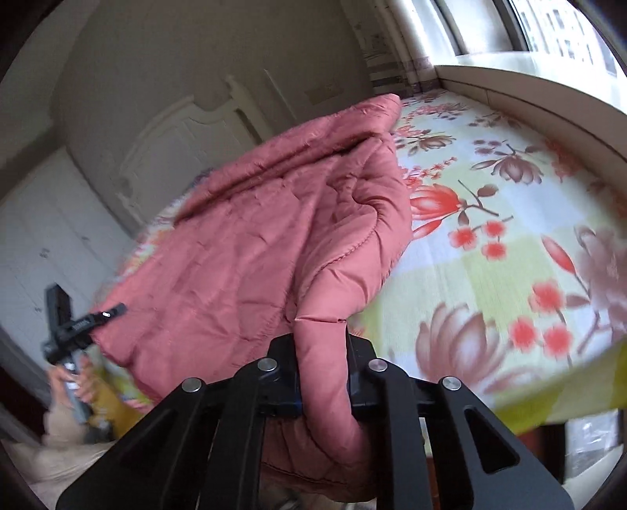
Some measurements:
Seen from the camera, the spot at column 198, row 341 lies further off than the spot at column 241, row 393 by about one hundred six millimetres.
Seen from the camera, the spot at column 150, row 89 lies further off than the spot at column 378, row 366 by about nine hundred thirty millimetres.
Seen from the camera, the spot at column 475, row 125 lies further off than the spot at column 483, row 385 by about one hundred sixty-four millimetres.
